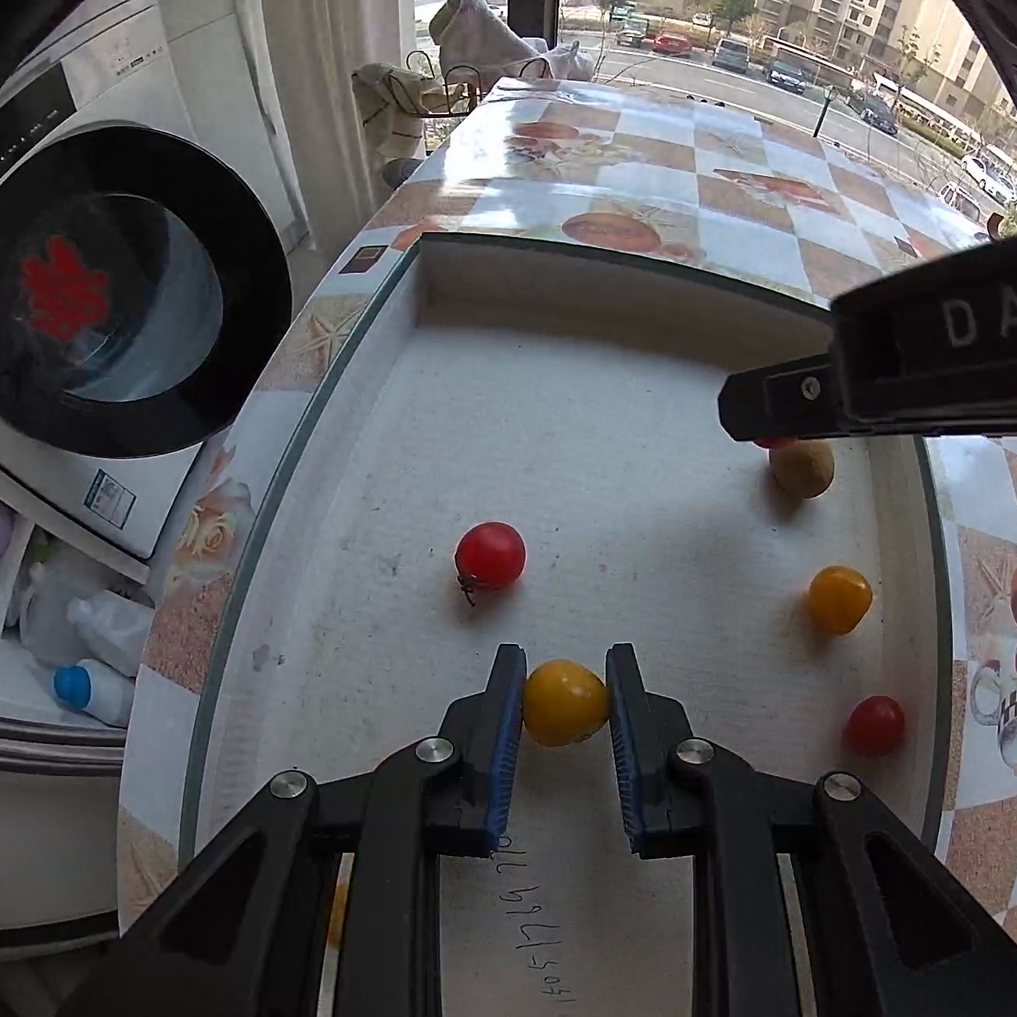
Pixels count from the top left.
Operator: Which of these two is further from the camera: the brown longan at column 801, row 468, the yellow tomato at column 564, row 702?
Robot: The brown longan
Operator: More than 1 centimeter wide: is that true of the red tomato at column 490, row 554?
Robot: Yep
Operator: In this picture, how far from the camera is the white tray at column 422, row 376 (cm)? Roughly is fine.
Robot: 18 centimeters
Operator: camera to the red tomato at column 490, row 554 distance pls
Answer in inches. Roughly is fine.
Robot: 5 inches
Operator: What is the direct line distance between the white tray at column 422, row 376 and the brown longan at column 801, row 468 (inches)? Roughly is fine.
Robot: 6 inches
